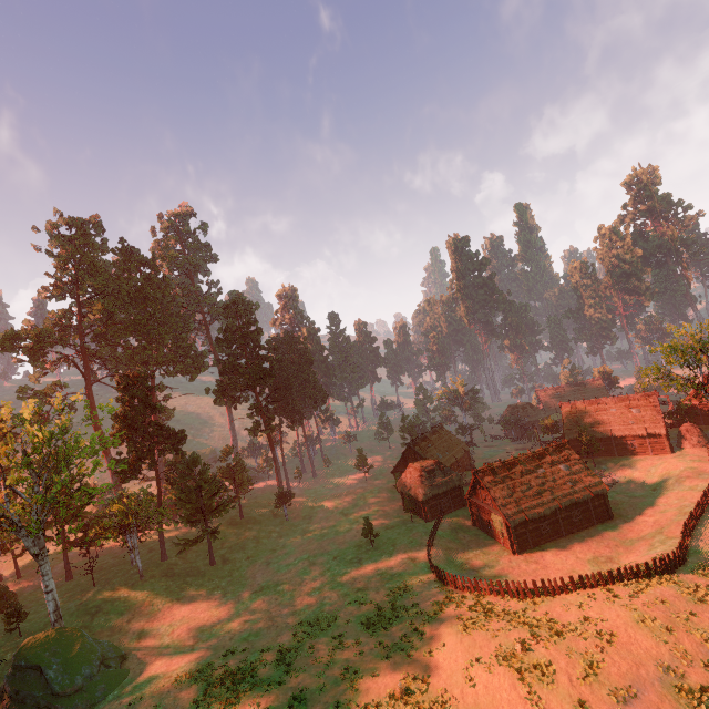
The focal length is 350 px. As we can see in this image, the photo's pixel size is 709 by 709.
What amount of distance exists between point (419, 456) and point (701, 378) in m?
37.8

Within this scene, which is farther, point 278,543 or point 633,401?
point 633,401

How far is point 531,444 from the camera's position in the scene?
6675 cm

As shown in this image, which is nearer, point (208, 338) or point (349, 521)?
point (349, 521)

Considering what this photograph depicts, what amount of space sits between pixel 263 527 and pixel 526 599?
3753 cm

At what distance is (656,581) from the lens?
78.8 feet

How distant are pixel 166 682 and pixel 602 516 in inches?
1704

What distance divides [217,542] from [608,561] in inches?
1802

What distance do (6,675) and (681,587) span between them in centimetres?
4908

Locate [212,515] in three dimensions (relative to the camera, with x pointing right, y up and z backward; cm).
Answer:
(-1758, -1991, -4378)

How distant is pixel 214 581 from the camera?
40938mm

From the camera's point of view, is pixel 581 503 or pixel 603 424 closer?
pixel 581 503

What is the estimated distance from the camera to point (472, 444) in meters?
71.2

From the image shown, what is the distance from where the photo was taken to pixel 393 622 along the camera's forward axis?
2853 cm

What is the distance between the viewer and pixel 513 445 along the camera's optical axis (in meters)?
68.5

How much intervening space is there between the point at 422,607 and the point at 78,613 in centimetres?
3469

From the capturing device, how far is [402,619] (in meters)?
28.3

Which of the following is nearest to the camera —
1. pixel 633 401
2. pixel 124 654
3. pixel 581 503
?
pixel 124 654

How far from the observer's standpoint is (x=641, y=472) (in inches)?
1825

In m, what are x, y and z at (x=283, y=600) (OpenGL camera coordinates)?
(-7.10, -24.49, -35.22)

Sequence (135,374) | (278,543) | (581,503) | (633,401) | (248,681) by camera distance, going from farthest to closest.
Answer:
(633,401) > (278,543) > (135,374) > (581,503) > (248,681)

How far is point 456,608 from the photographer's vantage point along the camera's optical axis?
26688 millimetres

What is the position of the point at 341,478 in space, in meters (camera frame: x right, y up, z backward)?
(-2.59, -25.07, -71.94)
